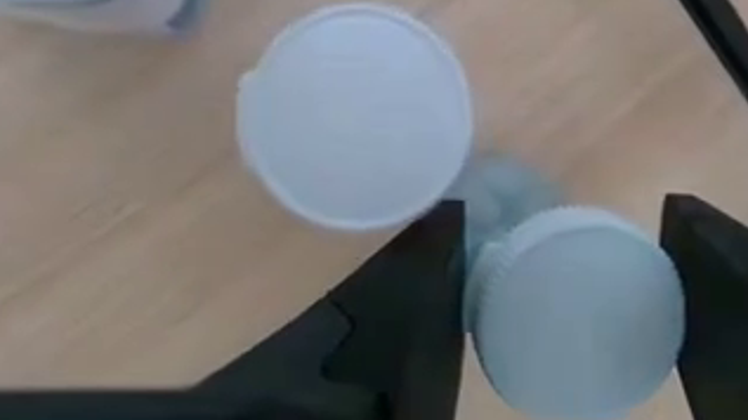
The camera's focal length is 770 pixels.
| true width of the white bottle cap at (355, 112) | 0.026 meters |
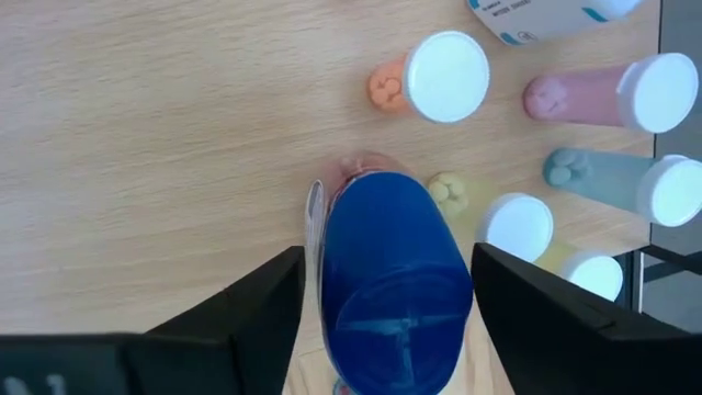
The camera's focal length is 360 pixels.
| true width of the white cap at (446, 67) | 0.026 meters |
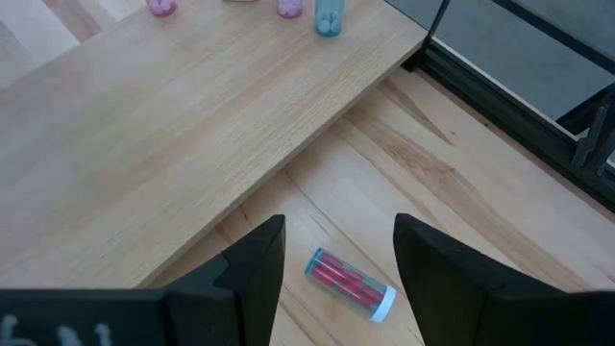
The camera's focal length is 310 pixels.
| true width of the small vial at (370, 296) | 0.021 meters |
